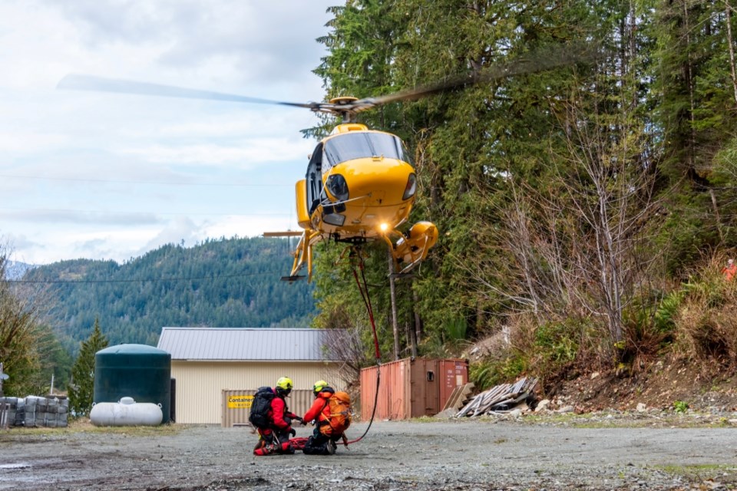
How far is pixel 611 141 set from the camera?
28734 millimetres

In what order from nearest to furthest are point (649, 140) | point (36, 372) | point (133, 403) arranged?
point (133, 403)
point (649, 140)
point (36, 372)

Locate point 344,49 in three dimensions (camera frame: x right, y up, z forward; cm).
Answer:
(-103, 836, 3562)

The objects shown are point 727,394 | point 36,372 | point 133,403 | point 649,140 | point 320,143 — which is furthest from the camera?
point 36,372

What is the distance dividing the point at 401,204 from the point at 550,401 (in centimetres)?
963

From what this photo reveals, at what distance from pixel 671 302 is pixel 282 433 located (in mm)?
11384

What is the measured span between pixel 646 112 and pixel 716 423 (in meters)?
21.3

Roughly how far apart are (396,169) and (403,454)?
429 centimetres

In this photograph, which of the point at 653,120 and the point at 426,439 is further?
the point at 653,120

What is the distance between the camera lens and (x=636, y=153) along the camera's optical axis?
23750 millimetres

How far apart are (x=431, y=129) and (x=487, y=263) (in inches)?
279

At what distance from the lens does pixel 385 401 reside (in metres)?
29.5

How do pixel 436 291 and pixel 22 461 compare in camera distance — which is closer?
pixel 22 461

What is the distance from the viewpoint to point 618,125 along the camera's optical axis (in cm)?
2881

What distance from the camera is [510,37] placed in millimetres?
30703

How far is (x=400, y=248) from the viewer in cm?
1497

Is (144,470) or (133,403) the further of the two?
(133,403)

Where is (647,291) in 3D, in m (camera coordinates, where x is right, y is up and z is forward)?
(7.20, -1.20, 21.56)

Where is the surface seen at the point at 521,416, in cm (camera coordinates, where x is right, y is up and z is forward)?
(367, -411, 2003)

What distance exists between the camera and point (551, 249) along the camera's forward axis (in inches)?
893

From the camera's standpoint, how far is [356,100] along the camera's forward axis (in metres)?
13.9

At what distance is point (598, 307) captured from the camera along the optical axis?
21.0 m

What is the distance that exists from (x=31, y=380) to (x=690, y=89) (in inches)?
1449
